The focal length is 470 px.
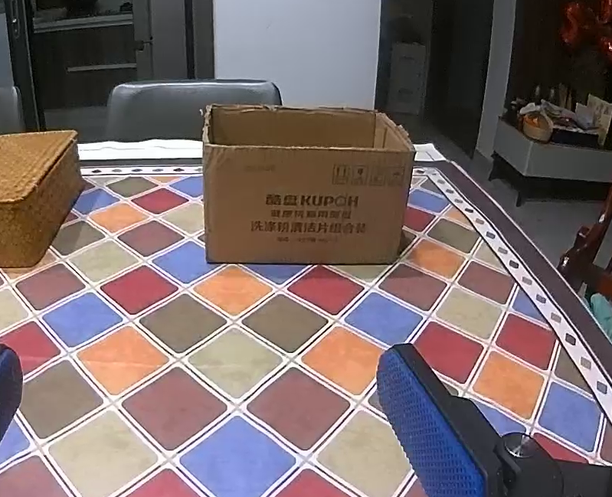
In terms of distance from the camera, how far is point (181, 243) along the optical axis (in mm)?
581

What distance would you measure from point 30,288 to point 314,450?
1.184ft

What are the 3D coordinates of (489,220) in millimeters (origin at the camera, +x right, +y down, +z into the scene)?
(290, -38, 702)

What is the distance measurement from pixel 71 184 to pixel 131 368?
14.22 inches

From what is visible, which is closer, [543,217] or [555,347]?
[555,347]

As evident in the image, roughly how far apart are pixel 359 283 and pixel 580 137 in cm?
243.9

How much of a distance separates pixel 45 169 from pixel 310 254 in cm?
35.4

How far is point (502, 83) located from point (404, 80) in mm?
1192

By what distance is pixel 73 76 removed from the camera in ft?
10.30

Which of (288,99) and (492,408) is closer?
(492,408)

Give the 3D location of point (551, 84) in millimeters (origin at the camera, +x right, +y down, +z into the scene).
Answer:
(1569, -944, 2504)

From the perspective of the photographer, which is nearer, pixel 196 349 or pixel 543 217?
pixel 196 349

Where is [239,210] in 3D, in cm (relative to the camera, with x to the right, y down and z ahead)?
(-7.3, -4.1, 51.0)

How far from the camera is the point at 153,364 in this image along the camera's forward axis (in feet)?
1.33

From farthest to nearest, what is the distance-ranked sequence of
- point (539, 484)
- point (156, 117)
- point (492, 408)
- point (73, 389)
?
point (156, 117) → point (492, 408) → point (73, 389) → point (539, 484)

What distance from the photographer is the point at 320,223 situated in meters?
0.53

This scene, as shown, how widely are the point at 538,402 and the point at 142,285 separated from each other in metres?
0.44

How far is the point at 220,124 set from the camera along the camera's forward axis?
23.41 inches

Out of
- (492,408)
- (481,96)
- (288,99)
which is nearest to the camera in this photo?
(492,408)

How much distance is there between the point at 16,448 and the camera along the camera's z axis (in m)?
0.30

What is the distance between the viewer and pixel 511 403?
0.40m

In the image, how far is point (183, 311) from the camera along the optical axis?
47.1 centimetres

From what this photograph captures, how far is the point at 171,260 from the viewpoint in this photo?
21.48 inches
